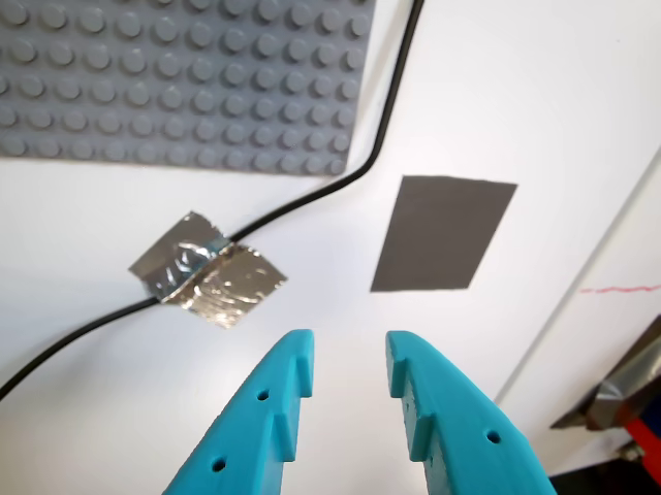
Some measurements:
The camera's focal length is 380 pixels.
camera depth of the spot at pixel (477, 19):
11.1 cm
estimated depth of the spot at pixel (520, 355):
22.1 cm
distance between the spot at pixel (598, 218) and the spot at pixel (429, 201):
8.3 cm
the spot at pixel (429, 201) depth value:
14.1 cm
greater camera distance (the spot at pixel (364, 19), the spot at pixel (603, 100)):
The spot at pixel (603, 100)
